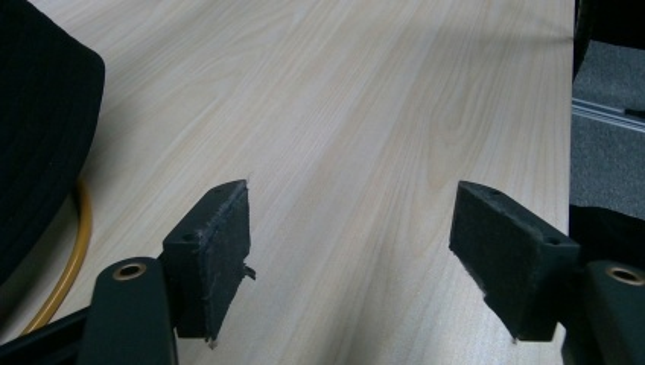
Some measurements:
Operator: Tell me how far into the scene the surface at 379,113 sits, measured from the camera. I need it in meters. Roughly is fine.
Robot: Roughly 0.23m.
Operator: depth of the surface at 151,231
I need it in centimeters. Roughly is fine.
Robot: Roughly 17cm.
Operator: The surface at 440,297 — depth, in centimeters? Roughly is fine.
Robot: Roughly 15cm.
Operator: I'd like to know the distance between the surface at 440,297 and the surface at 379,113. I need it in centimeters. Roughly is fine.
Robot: Roughly 12cm.
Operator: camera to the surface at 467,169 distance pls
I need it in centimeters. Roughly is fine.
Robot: Roughly 20cm.
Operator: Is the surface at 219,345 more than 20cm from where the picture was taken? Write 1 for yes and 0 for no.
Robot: 0
